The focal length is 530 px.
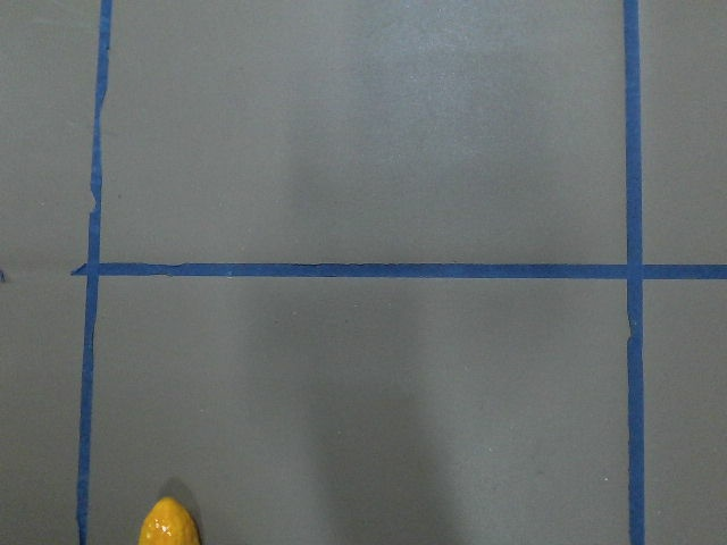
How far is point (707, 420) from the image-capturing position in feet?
1.14

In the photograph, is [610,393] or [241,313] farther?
[241,313]

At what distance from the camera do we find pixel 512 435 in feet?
1.20

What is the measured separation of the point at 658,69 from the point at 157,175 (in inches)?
14.71

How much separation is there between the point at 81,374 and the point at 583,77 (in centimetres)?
43.6

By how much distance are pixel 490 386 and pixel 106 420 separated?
292mm

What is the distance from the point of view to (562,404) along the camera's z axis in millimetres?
361

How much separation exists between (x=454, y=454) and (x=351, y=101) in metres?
0.27

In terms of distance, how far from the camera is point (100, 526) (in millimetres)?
402

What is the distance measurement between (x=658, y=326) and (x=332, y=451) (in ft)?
0.80

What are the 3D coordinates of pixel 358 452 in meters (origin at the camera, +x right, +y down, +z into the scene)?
(-0.005, 0.131, 0.378)

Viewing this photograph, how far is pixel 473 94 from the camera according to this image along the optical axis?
14.93 inches

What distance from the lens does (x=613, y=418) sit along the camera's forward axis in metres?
0.36

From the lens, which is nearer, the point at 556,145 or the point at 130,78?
the point at 556,145

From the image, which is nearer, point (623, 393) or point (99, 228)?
point (623, 393)

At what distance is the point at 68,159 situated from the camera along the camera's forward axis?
420mm

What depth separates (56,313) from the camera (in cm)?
41.6

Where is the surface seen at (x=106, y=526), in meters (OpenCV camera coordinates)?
(-0.198, 0.196, 0.401)

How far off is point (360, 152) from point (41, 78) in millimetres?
272

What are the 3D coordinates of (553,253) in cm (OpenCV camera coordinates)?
(13.2, -1.2, 36.7)

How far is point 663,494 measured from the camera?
350mm
